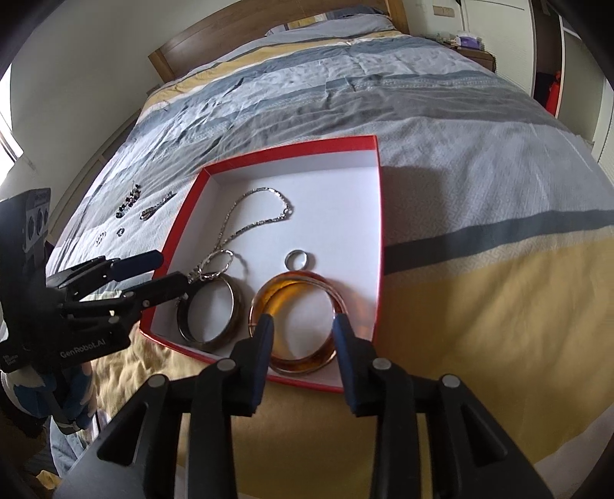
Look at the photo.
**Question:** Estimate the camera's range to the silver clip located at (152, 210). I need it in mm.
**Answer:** The silver clip located at (152, 210) lies at roughly 343 millimeters from the camera.

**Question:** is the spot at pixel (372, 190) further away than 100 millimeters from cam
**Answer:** Yes

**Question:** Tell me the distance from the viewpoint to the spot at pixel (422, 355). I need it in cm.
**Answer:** From the viewpoint of this photo, the spot at pixel (422, 355) is 12.9 centimeters away.

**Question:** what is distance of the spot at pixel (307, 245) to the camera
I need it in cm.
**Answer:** The spot at pixel (307, 245) appears at a camera distance of 20.2 centimeters.

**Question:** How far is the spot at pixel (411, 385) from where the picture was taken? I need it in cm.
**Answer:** From the lens, the spot at pixel (411, 385) is about 6.2 centimeters away.

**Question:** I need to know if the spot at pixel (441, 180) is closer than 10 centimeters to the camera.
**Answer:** No

